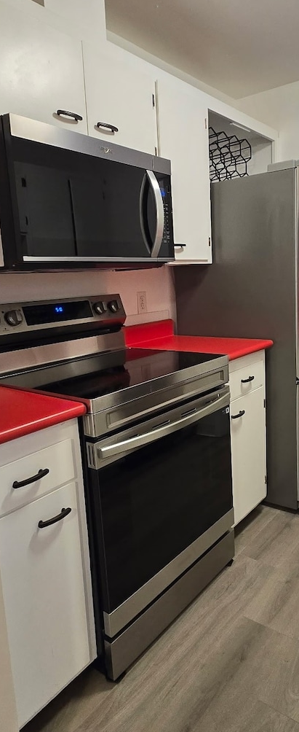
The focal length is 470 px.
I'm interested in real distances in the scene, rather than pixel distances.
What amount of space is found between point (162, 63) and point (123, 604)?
105 inches

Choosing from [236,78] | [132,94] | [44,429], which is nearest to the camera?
[44,429]

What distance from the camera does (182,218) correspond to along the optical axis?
2115 millimetres

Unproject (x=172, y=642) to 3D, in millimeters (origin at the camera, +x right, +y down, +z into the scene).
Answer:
(81, 940, 1617)

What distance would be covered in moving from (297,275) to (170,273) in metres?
0.77

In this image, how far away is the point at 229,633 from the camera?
5.38 feet

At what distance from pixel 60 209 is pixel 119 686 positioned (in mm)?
1488

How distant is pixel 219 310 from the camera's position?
2.43m

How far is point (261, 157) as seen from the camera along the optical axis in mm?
3216

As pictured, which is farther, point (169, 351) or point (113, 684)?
point (169, 351)

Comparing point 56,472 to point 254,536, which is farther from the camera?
point 254,536

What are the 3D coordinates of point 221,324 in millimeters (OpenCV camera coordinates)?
(381, -221, 2444)

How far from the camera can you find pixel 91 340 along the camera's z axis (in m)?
1.88

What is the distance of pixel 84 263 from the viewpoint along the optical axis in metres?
1.59

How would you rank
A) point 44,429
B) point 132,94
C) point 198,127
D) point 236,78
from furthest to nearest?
point 236,78, point 198,127, point 132,94, point 44,429

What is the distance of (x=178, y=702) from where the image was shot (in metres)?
1.40

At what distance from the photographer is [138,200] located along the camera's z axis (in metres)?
1.75

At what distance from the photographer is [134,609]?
1.46 meters

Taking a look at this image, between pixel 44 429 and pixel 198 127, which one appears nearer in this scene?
pixel 44 429

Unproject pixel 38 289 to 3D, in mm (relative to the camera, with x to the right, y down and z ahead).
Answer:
(-436, -307, 1852)

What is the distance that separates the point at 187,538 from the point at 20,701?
70 centimetres

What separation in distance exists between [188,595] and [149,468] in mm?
601

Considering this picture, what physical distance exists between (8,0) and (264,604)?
221 centimetres
